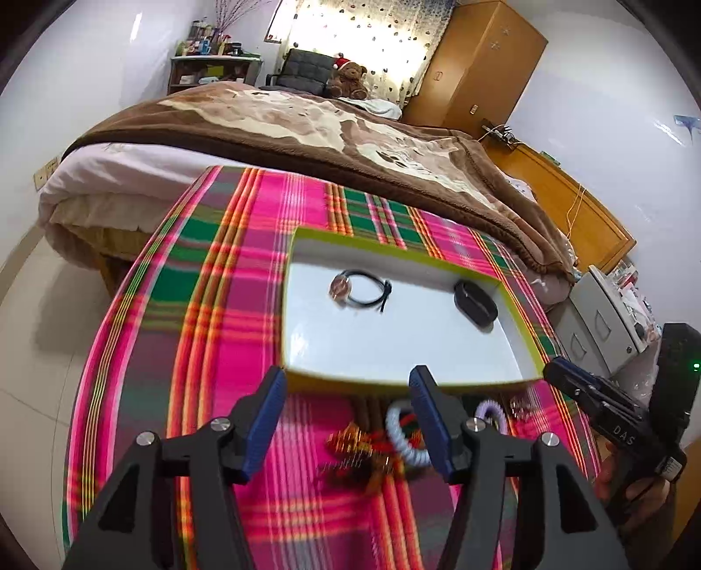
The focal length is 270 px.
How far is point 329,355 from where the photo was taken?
8.00 inches

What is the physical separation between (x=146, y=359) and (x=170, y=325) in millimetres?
33

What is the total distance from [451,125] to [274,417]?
7.254 ft

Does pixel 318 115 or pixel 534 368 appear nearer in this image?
pixel 534 368

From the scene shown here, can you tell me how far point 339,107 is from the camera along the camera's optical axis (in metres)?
1.345

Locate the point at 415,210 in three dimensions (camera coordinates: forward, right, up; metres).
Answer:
(0.446, 0.123, 0.161)

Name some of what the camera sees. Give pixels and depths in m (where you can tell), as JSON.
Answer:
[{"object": "coil hair tie", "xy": [405, 432]}, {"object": "white tray", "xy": [401, 329], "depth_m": 0.248}]

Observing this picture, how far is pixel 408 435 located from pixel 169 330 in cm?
18.9

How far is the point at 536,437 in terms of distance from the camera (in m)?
0.213

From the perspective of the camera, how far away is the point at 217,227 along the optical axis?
0.255m

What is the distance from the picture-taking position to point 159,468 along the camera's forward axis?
0.171 feet

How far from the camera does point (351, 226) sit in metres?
0.338

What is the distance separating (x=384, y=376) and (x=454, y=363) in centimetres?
8.2

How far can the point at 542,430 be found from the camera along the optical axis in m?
0.223

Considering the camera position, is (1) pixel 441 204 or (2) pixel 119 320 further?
(1) pixel 441 204

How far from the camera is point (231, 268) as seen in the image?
0.227 m

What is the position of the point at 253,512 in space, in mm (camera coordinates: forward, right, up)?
(114, -54, -122)
